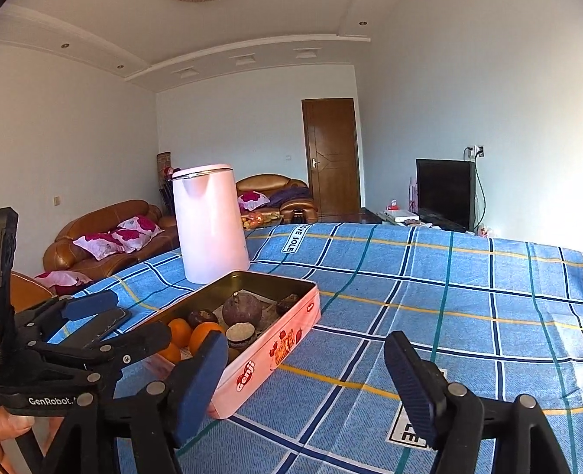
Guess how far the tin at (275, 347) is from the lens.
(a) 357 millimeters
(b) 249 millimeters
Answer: b
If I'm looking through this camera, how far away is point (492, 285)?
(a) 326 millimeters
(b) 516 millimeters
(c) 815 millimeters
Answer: a
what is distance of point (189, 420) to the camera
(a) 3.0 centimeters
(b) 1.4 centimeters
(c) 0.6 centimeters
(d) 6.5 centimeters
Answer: d
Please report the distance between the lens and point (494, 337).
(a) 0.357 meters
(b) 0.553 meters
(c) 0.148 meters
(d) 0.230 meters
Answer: d
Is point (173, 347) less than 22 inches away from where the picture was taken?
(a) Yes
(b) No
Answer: a
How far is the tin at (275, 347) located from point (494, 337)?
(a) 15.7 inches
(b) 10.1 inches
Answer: b
